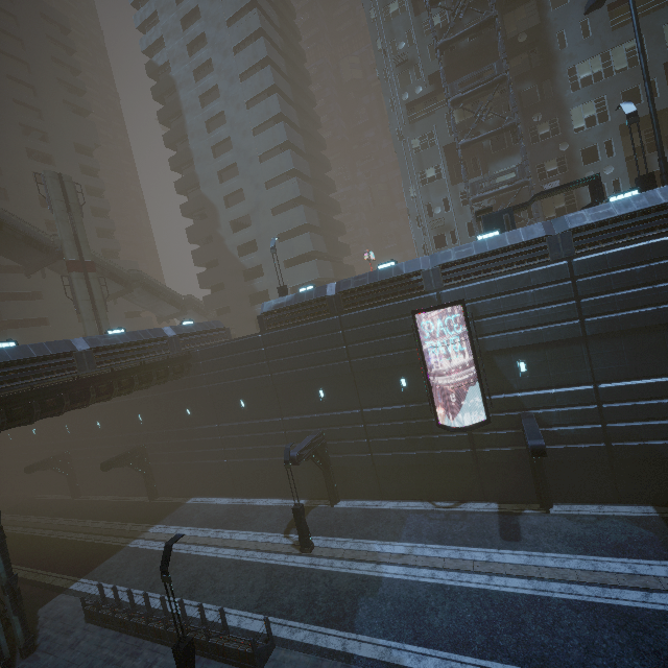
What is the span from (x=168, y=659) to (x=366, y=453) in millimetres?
12811

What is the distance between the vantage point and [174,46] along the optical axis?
39906 millimetres

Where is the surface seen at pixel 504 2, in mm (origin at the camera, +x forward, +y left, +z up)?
(26391, -13484, 26184)

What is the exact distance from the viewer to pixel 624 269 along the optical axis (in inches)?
580

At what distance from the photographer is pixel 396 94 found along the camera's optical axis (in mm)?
30812

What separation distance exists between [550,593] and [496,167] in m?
27.9

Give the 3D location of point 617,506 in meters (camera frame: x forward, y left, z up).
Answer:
(15.91, -13.50, -8.23)

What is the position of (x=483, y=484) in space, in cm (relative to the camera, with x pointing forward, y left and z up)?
(1848, -829, -835)

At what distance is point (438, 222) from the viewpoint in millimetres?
30391

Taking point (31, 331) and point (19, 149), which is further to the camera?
point (19, 149)

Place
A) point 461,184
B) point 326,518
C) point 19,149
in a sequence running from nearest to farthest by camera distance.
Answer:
point 326,518 → point 461,184 → point 19,149

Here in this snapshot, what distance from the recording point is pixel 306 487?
23.3 m

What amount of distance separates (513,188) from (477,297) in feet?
48.0

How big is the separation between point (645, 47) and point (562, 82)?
201 inches

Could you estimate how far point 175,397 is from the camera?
27156 mm

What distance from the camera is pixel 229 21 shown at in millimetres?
37062

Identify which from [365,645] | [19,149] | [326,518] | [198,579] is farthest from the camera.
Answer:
[19,149]

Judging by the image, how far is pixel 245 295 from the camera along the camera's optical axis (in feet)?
133

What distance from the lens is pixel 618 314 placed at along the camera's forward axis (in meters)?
15.0

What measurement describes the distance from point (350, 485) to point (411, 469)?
446 cm

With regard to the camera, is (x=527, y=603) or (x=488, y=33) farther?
(x=488, y=33)

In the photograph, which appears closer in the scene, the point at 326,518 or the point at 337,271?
the point at 326,518

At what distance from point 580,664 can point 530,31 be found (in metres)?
38.2
